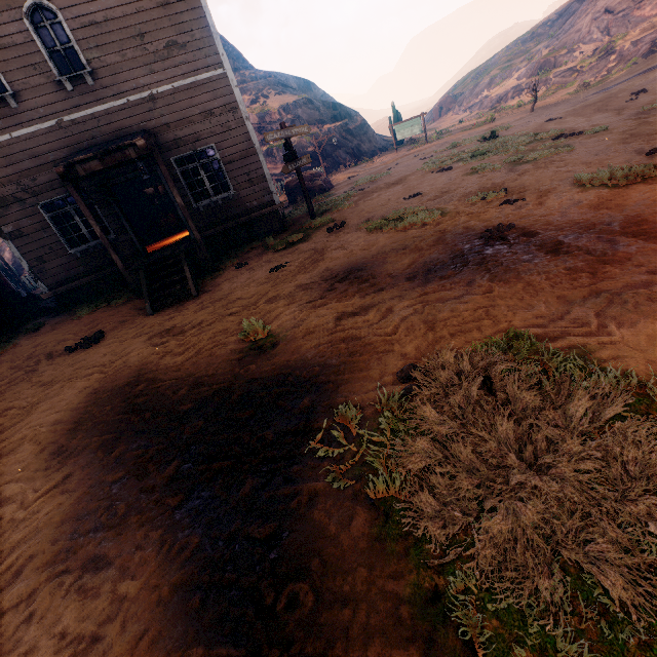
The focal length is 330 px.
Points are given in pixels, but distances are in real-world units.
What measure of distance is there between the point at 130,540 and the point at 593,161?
10887 mm

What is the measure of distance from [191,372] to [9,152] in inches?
378

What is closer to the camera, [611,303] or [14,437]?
[611,303]

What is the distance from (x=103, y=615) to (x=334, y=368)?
8.62ft

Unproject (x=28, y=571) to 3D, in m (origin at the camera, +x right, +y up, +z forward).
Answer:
(-2.40, -1.94, 2.62)

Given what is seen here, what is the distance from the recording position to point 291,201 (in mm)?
19156

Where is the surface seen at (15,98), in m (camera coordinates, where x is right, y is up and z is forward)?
(-8.21, 6.06, 8.63)

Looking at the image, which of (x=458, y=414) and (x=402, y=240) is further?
(x=402, y=240)

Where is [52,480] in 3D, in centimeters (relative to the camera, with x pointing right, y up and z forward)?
(-297, -164, 354)

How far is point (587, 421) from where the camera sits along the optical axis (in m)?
2.02

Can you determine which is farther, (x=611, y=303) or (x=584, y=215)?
(x=584, y=215)

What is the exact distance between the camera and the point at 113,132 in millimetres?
9516

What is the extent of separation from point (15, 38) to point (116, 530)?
39.9ft

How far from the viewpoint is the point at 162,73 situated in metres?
9.38

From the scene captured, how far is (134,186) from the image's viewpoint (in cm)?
1559

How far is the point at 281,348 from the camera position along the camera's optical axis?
452 cm

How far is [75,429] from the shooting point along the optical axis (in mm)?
4402

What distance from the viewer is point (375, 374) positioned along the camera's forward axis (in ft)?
11.1

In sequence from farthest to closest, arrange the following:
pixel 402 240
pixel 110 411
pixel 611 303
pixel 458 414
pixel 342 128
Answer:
1. pixel 342 128
2. pixel 402 240
3. pixel 110 411
4. pixel 611 303
5. pixel 458 414

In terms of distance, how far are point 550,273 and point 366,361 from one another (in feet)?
8.60

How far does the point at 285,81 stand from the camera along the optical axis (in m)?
40.8

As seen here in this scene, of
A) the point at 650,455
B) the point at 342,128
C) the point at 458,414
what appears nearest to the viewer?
the point at 650,455

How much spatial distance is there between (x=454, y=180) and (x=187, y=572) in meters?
12.3
